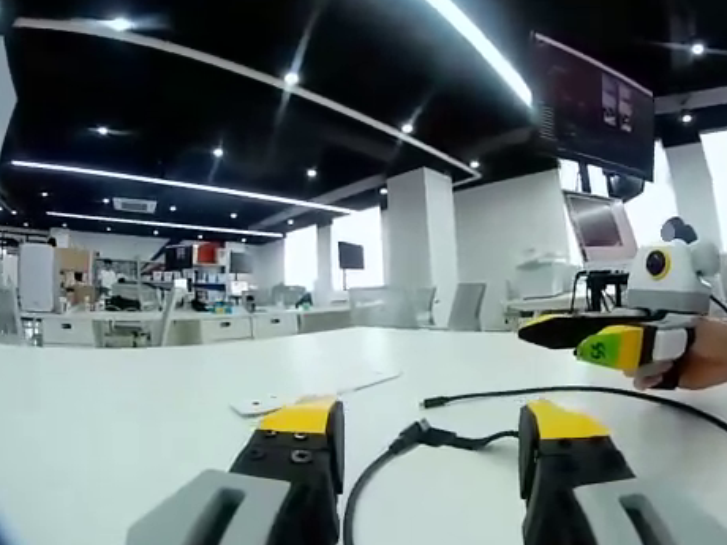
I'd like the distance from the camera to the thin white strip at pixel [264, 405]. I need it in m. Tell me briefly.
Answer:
Close to 0.39m.
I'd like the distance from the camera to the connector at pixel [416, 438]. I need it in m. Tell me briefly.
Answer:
0.29m.
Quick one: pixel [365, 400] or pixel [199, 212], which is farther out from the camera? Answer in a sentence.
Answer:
Pixel [199, 212] lies farther out.
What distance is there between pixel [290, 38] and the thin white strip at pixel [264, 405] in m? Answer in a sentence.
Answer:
I'd say 2.77m.
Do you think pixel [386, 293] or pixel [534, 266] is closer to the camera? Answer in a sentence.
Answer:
It's pixel [534, 266].
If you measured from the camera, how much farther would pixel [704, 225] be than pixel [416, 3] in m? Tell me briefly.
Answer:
Looks like 0.67m.
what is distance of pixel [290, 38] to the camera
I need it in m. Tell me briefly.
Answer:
Depth: 2.20m.
